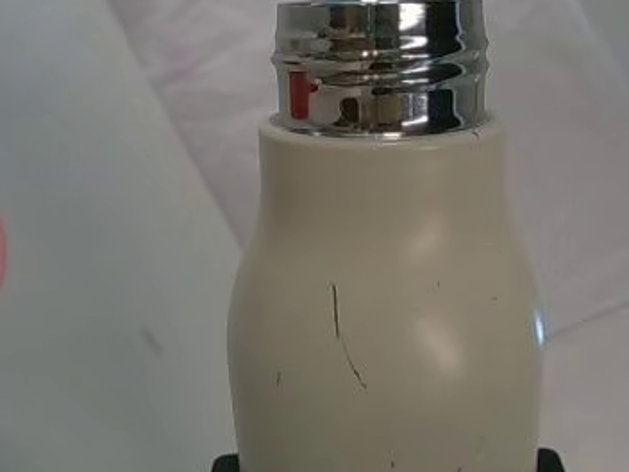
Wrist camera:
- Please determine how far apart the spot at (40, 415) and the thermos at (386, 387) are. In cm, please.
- 20.2 cm
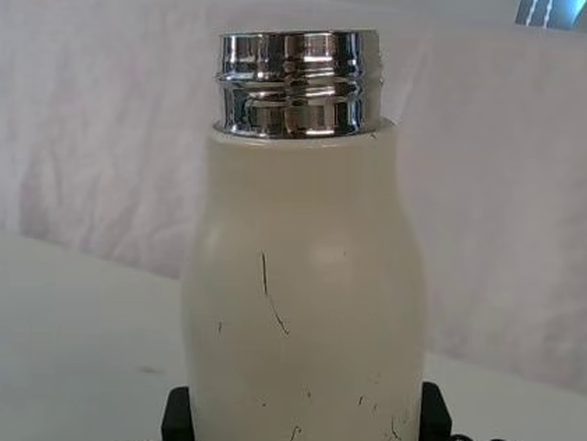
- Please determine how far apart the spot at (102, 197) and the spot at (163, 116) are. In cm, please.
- 13.4 cm
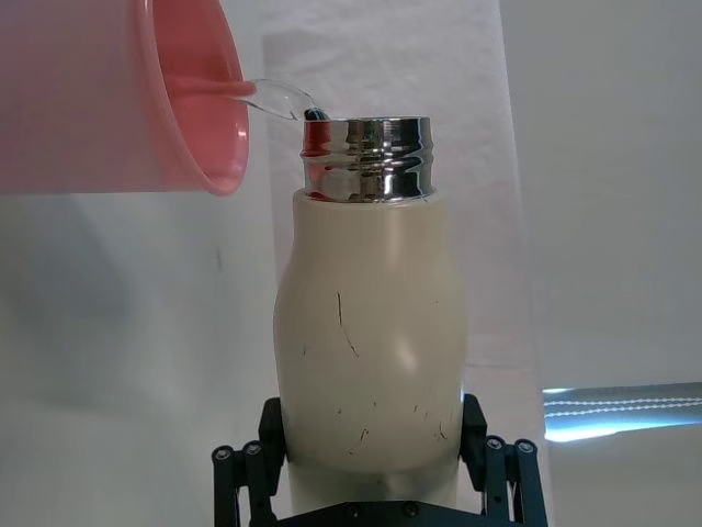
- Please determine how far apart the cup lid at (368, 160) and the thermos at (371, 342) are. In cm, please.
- 5.4 cm
